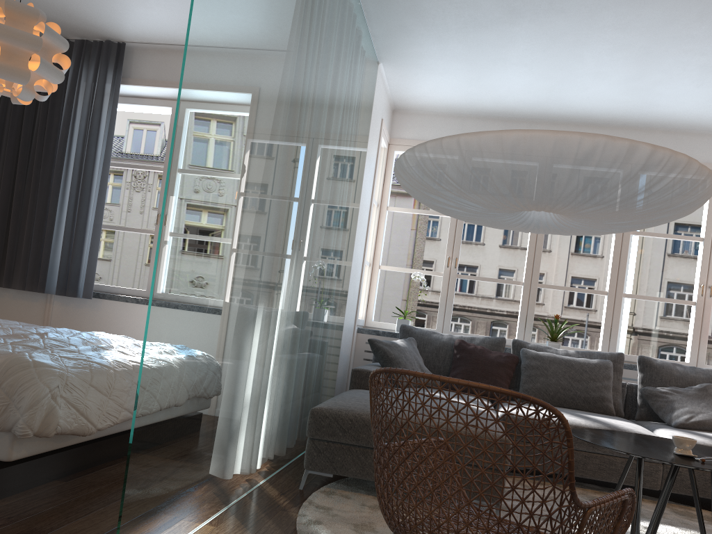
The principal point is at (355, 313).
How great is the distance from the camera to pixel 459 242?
5367 mm

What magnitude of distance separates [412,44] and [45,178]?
3.00 meters

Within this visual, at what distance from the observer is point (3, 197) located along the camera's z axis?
4.88 metres

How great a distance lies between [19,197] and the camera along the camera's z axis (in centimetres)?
485

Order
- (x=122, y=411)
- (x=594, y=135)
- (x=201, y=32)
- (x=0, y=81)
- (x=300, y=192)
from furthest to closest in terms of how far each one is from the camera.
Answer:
(x=0, y=81)
(x=300, y=192)
(x=122, y=411)
(x=594, y=135)
(x=201, y=32)

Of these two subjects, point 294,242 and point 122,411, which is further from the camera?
point 294,242

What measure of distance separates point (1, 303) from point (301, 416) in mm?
3024

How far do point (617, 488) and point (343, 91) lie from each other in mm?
2582

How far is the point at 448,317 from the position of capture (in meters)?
5.35

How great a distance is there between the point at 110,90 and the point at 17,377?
3289 millimetres

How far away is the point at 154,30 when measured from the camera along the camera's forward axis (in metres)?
4.55

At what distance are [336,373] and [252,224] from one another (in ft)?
7.35

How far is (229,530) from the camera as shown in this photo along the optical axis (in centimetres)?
229

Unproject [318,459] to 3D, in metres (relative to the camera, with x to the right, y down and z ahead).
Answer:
(-0.18, 0.70, 2.97)

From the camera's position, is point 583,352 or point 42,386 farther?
point 583,352

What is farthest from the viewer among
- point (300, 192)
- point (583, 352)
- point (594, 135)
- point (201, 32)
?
point (583, 352)

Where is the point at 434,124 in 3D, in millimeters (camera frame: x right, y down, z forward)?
(694, -1678, 5456)

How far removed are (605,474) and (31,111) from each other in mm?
4953

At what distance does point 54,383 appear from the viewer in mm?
2330

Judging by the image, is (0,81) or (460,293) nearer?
(0,81)

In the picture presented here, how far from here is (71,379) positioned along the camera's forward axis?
7.97 ft

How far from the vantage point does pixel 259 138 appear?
238cm

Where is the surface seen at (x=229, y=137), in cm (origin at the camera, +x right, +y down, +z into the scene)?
(-43, -60, 210)
